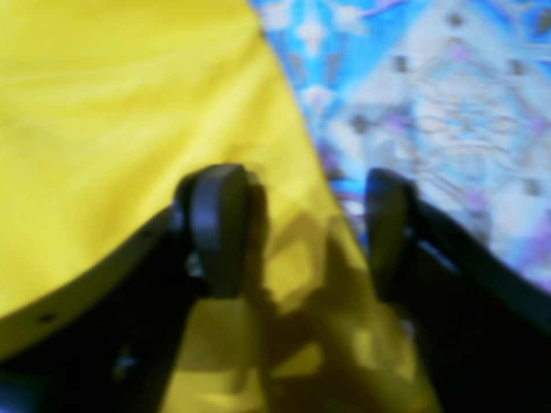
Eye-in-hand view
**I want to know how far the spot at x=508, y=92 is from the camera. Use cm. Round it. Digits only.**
13

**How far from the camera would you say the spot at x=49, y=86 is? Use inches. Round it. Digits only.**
5

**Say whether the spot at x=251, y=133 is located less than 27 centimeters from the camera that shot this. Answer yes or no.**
Yes.

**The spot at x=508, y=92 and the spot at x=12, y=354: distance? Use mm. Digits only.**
177

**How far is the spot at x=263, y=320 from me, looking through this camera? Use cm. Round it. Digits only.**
12

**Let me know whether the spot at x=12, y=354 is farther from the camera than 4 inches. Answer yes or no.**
No.

